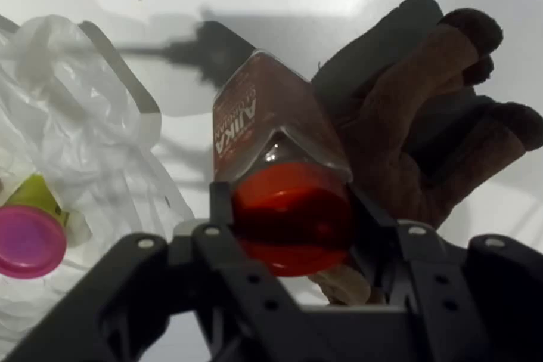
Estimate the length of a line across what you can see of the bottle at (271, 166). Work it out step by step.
True span ≈ 4.8 cm
Edge pixels: (229, 182), (340, 142)
Apparent span = √((340 - 229)² + (182 - 142)²) = 118 px
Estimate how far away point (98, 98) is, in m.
0.240
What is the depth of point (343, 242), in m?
0.157
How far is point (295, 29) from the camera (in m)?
0.263
